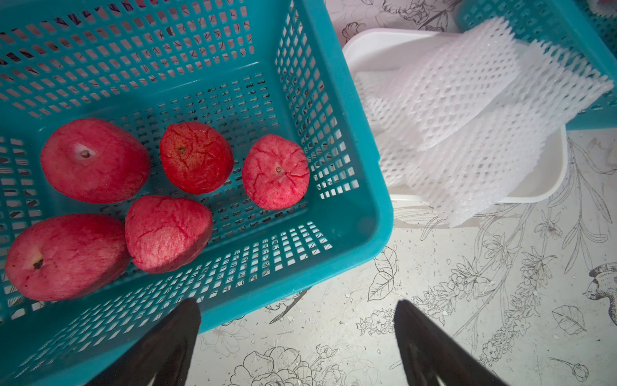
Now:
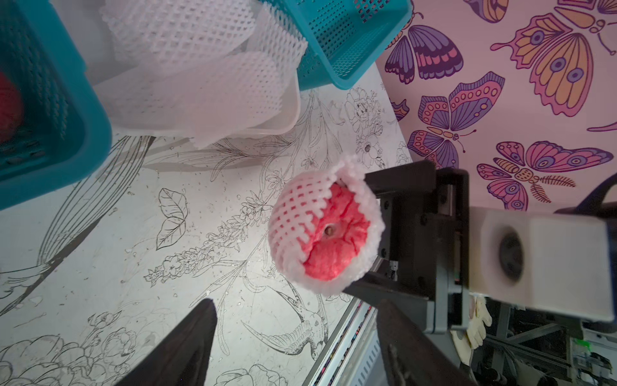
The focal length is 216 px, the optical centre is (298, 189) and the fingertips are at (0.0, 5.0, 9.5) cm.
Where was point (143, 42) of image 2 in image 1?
[413, 121]
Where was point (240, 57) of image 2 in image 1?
[498, 114]
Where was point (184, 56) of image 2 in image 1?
[447, 128]
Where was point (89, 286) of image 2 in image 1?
[319, 318]
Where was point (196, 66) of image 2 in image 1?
[451, 135]
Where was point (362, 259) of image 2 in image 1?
out of view
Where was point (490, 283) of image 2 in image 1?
out of view
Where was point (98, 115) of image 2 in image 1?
[388, 205]
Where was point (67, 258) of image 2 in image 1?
[309, 290]
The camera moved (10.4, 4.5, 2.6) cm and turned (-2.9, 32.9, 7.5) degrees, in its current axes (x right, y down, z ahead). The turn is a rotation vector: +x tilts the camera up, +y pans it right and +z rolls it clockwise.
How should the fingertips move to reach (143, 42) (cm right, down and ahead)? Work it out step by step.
Same point in image 1: (413, 121)
Lens distortion: small
With the camera's turn undone = (413, 121) rotated by (2.9, -32.9, -7.5) degrees = (271, 111)
Parallax in x = 271 - 143 = 128 px
Pixels from centre = 271 - 298 = -27 px
Depth = (focal length * move right - pixels from centre * move ahead) / parallax = (216 * 10.4 - (-27) * 2.6) / 128 = (2246.4 - (-70.2)) / 128 = 2316.6 / 128 = 18.1 cm
Right of the camera ~ -12.9 cm
Down from the camera ~ -11.5 cm
Offset = (right, down, depth) - fingertips = (-12.9, -11.5, 18.1) - (0.0, 5.0, 9.5) = (-12.9, -16.5, 8.6) cm
Between the fingers? no
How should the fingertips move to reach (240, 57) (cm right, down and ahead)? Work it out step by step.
Same point in image 1: (498, 114)
Lens distortion: small
With the camera's turn undone = (498, 114) rotated by (2.9, -32.9, -7.5) degrees = (329, 109)
Parallax in x = 329 - 240 = 89 px
Pixels from centre = 329 - 298 = 31 px
Depth = (focal length * move right - pixels from centre * move ahead) / parallax = (216 * 10.4 - 31 * 2.6) / 89 = (2246.4 - 80.6) / 89 = 2165.8 / 89 = 24.3 cm
Right of the camera ~ -6.5 cm
Down from the camera ~ -13.9 cm
Offset = (right, down, depth) - fingertips = (-6.5, -13.9, 24.3) - (0.0, 5.0, 9.5) = (-6.5, -18.9, 14.8) cm
Between the fingers? no
